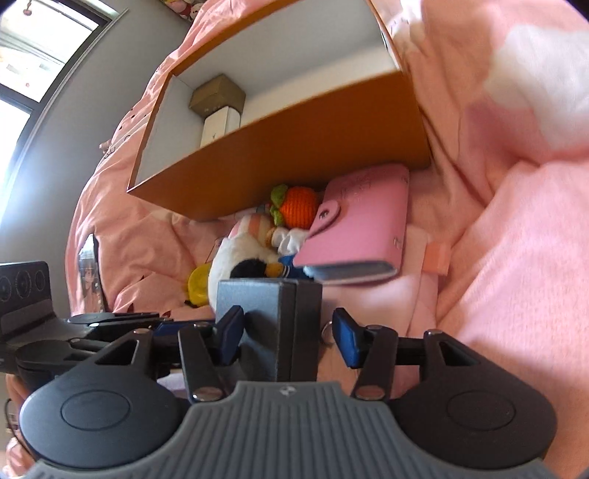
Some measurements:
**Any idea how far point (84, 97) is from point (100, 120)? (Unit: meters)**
Roughly 0.187 meters.

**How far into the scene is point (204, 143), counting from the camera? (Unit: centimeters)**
Close to 35.9 centimeters.

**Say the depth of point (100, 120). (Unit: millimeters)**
1150 millimeters or so.

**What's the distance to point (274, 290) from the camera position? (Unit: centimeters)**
It's about 12.5 centimeters away.

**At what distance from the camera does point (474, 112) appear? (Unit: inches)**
It's roughly 5.8 inches from the lens.

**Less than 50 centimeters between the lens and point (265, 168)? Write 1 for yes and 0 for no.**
1

